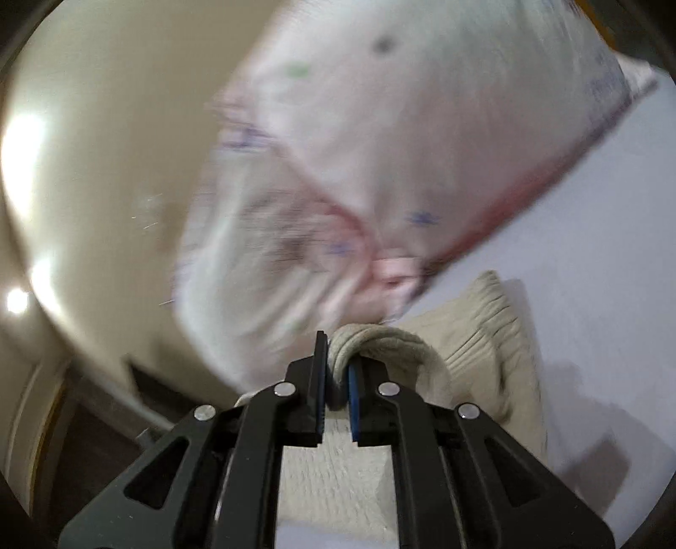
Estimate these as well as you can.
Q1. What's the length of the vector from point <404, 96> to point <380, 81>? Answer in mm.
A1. 23

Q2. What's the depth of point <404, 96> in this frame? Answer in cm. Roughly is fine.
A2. 16

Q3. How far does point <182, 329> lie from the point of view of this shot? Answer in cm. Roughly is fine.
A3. 75

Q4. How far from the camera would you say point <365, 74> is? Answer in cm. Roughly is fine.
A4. 16

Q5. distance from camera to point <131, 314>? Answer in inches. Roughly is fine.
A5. 29

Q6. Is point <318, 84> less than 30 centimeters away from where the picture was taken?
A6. yes

